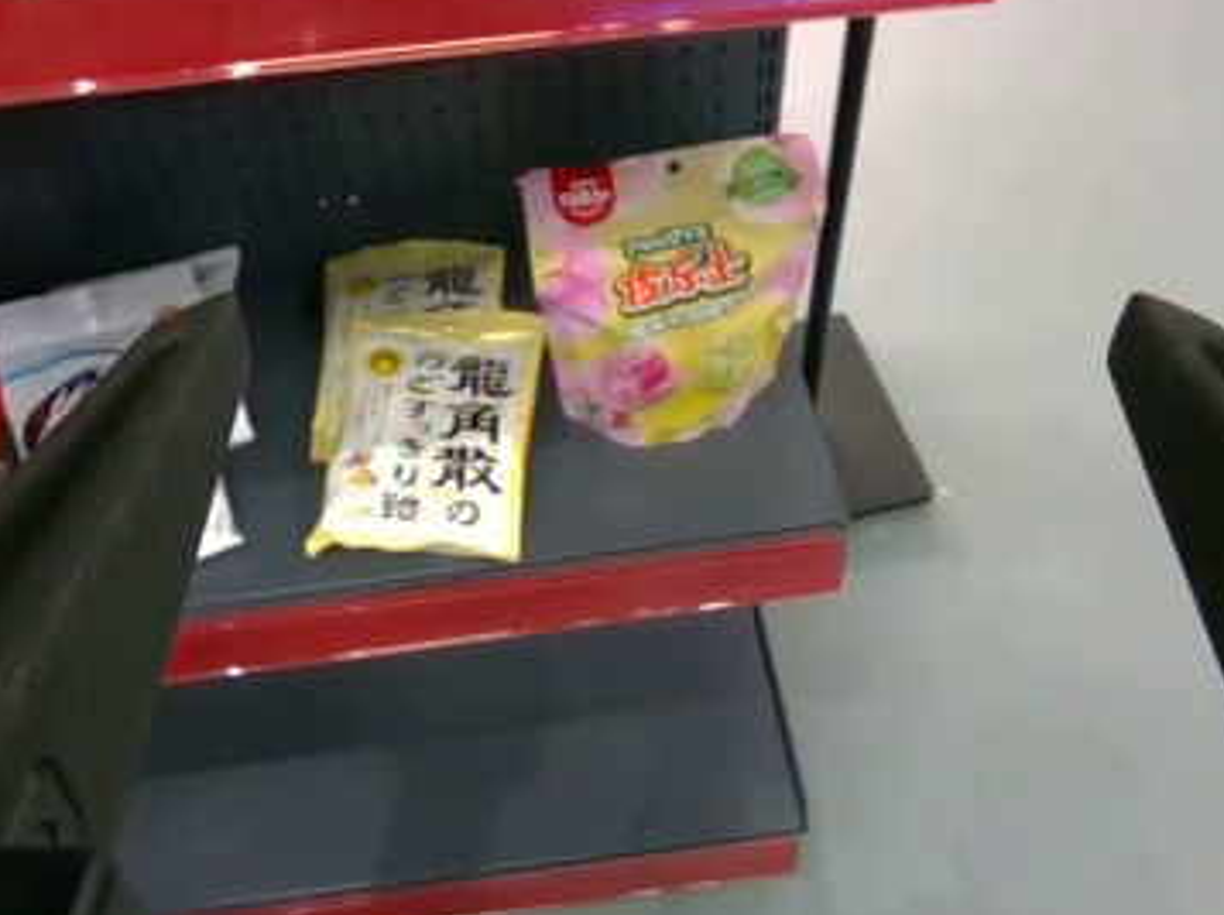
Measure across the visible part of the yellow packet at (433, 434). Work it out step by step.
True span ≈ 11.9 cm
Opposite edges: (344, 425), (525, 445)
Span in pixels = √((525 − 344)² + (445 − 425)²) = 182 px
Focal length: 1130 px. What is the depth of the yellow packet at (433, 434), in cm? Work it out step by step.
Depth = focal length × true span / span in pixels = 1130 × 11.9 / 182 = 73.9 cm
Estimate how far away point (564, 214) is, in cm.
63.1
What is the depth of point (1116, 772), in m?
1.12
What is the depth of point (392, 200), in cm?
84.6
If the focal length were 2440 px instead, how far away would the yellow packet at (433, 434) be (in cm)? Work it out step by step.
Depth = focal length × true span / span in pixels = 2440 × 11.9 / 182 = 159.5 cm
